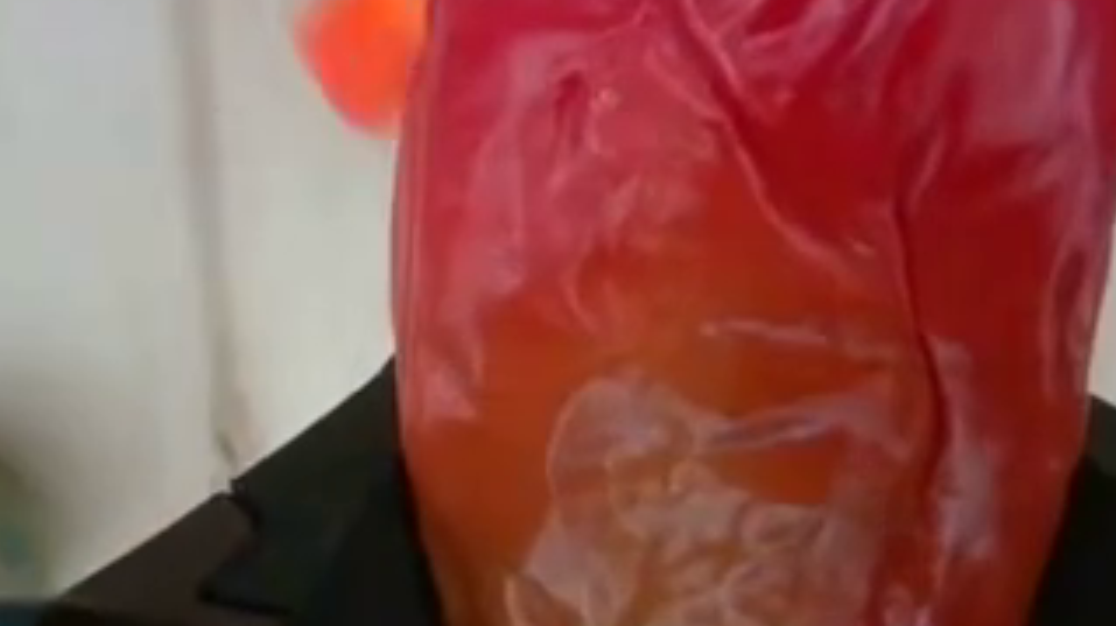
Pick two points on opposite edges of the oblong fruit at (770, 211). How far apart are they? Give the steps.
Real size ≈ 5.0 cm
Edge pixels: (398, 203), (1115, 219)
Apparent size = √((1115 − 398)² + (219 − 203)²) = 717 px
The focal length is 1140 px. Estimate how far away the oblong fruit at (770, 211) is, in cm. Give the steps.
Depth = focal length × real size ÷ apparent size = 1140 × 5.0 ÷ 717 = 7.9 cm
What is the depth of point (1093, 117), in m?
0.076
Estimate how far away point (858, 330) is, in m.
0.074
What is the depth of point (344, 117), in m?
0.190
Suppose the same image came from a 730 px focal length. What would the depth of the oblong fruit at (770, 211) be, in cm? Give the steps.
Depth = focal length × real size ÷ apparent size = 730 × 5.0 ÷ 717 = 5.1 cm
